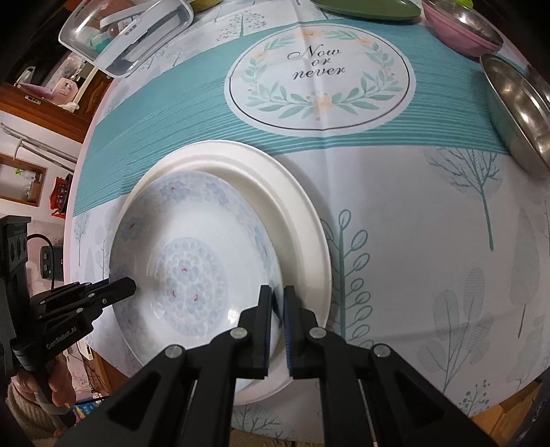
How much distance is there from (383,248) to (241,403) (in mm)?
157

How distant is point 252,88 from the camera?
175mm

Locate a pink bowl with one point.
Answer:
[461,31]

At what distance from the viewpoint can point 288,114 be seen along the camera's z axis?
159mm

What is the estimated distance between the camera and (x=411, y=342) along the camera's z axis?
11.3cm

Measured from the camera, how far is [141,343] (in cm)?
15.6

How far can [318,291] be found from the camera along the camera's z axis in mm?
120

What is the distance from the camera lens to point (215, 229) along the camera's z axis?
15.5cm

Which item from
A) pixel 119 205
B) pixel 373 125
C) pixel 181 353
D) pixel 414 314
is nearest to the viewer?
pixel 181 353

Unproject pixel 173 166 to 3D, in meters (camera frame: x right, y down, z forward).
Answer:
(-0.093, -0.064, 0.167)

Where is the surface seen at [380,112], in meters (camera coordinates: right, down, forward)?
(0.086, -0.102, 0.136)

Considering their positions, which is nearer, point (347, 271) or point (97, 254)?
point (347, 271)

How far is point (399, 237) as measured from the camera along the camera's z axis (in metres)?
0.125

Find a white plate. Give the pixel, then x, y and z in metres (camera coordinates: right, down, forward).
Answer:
[303, 220], at (0.016, -0.010, 0.126)

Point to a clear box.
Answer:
(127, 31)

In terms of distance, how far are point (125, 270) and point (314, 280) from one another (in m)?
0.180

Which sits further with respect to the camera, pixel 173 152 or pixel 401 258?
pixel 173 152

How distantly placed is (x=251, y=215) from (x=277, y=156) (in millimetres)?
58

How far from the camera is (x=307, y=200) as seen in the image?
0.127 meters

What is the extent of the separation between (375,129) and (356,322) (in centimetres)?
14.4
